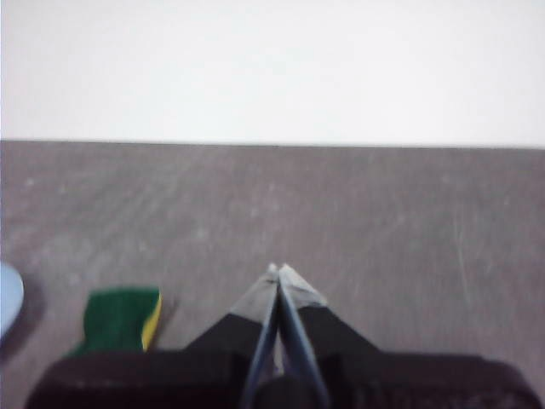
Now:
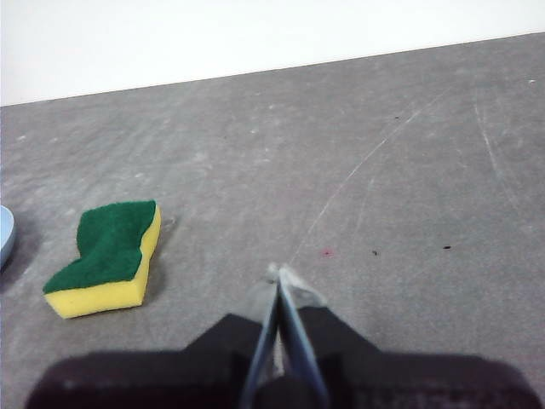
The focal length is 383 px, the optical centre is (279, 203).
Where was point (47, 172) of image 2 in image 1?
[53, 229]
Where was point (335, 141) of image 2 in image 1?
[328, 237]
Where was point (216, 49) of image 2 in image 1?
[226, 120]
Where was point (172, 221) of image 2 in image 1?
[171, 303]
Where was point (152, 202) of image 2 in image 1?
[156, 291]
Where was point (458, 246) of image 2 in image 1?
hidden
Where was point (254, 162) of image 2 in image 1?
[252, 249]
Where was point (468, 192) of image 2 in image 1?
[441, 316]
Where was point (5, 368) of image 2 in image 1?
out of view
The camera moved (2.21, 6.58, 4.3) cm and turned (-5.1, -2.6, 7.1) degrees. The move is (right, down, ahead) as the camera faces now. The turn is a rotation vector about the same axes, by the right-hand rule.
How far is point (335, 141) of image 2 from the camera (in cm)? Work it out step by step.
Match in image 1: (328, 237)
Lens distortion: small
Corrected for the turn = (328, 237) rotated by (5.1, 2.6, -7.1) degrees = (347, 196)
Shift in y = 196 - 141 = 55 px
Pixels from centre = 196 - 203 = -7 px
Depth = (focal length * move down - pixels from centre * move ahead) / shift = (383 * 6.58 - (-7) * 4.3) / 55 = (2520.14 - (-30.1)) / 55 = 2550.24 / 55 = 46.4 cm
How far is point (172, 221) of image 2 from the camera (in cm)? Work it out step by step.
Match in image 1: (171, 303)
Lens distortion: small
Corrected for the turn = (171, 303) rotated by (5.1, 2.6, -7.1) degrees = (202, 278)
Shift in y = 278 - 221 = 57 px
Pixels from centre = 278 - 203 = 75 px
Depth = (focal length * move down - pixels from centre * move ahead) / shift = (383 * 6.58 - 75 * 4.3) / 57 = (2520.14 - 322.5) / 57 = 2197.64 / 57 = 38.6 cm
